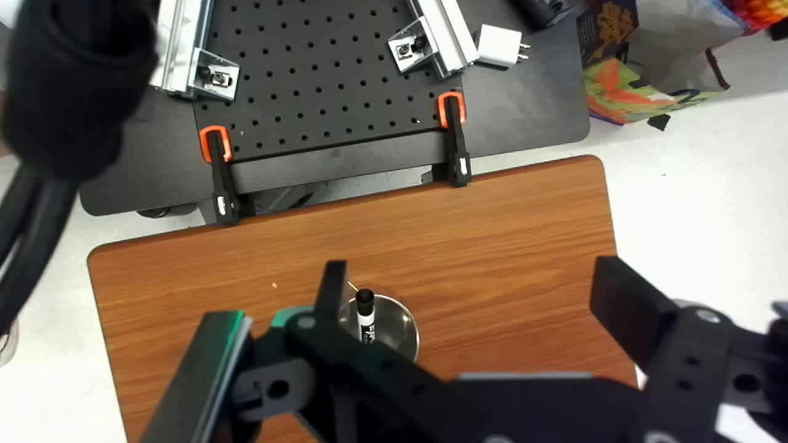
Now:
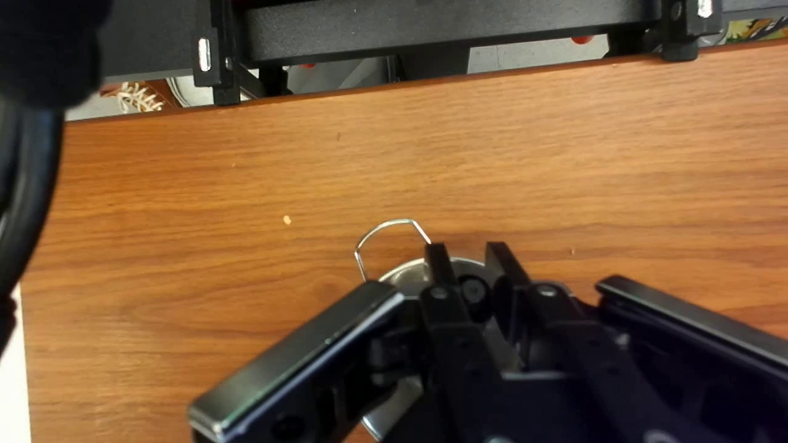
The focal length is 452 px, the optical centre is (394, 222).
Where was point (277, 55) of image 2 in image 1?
[253, 189]
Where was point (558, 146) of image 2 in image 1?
[410, 231]
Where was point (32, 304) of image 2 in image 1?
[117, 356]
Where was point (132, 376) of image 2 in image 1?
hidden
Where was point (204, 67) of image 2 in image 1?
[222, 213]
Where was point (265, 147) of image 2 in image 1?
[256, 247]
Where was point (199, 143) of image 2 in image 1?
[216, 249]
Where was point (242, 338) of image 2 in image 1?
hidden
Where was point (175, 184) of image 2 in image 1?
[204, 273]
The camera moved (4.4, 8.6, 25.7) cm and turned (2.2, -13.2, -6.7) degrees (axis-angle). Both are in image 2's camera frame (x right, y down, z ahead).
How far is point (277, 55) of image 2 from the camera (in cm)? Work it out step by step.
Match in image 1: (253, 189)
Lens distortion: small
Corrected for the turn = (253, 189) rotated by (-2.2, 13.2, 6.7) degrees = (365, 198)
Disparity in y = 198 - 55 = 143 px
Pixels from centre = 198 - 222 = -24 px
Depth = (focal length · move down - pixels from centre · move ahead) / disparity = (452 · 8.6 - (-24) · 25.7) / 143 = (3887.2 - (-616.8)) / 143 = 4504 / 143 = 31.5 cm
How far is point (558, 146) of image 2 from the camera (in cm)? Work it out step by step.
Match in image 1: (410, 231)
Lens distortion: small
Corrected for the turn = (410, 231) rotated by (-2.2, 13.2, 6.7) degrees = (515, 257)
Disparity in y = 257 - 146 = 111 px
Pixels from centre = 257 - 222 = 35 px
Depth = (focal length · move down - pixels from centre · move ahead) / disparity = (452 · 8.6 - 35 · 25.7) / 111 = (3887.2 - 899.5) / 111 = 2987.7 / 111 = 26.9 cm
